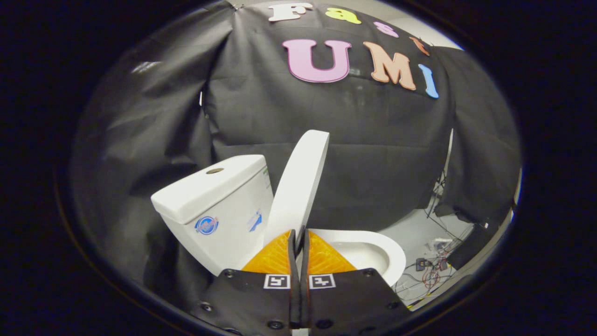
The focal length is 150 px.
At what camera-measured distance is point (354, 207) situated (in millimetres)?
790

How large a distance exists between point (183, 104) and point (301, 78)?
49.1 centimetres

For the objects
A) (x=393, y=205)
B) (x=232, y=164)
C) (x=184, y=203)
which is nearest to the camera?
(x=184, y=203)

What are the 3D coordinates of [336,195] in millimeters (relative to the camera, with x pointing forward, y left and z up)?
(754, -176, -124)

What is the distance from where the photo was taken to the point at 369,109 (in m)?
0.599

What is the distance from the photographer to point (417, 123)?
621 millimetres

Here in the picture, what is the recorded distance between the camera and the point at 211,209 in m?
0.227

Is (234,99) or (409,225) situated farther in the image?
(409,225)

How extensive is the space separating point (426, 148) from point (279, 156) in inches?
33.20

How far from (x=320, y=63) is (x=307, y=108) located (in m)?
0.270

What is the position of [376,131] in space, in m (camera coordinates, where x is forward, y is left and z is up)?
(0.641, -0.348, 0.232)

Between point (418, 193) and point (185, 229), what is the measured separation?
3.836ft

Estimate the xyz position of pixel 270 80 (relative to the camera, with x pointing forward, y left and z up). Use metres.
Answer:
(0.540, 0.139, 0.465)

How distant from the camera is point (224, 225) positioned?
0.257 metres

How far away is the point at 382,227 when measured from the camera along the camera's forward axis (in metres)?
0.888

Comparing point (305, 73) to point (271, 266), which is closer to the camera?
point (271, 266)

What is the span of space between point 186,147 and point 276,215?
20.11 inches

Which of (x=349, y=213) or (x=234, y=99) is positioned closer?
(x=234, y=99)

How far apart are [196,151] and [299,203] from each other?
549 millimetres

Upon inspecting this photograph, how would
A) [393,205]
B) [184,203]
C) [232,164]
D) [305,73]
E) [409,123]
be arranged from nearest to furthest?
[184,203]
[232,164]
[305,73]
[409,123]
[393,205]

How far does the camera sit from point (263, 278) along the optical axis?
0.063 metres

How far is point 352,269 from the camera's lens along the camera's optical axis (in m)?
0.075

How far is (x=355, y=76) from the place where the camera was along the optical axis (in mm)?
531
